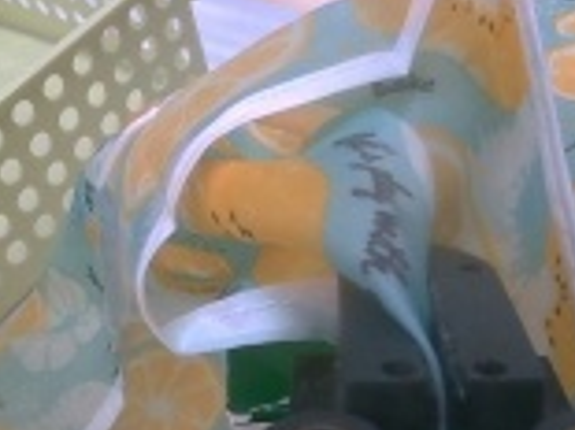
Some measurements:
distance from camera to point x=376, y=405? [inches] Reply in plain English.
The depth of point x=376, y=405 is 3.2 in.
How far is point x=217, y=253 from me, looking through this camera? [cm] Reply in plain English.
The depth of point x=217, y=253 is 13.9 cm.
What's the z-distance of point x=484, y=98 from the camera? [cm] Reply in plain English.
In camera coordinates, point x=484, y=98 has a depth of 14.0 cm.
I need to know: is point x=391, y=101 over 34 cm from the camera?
nope
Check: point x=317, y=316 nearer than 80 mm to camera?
nope
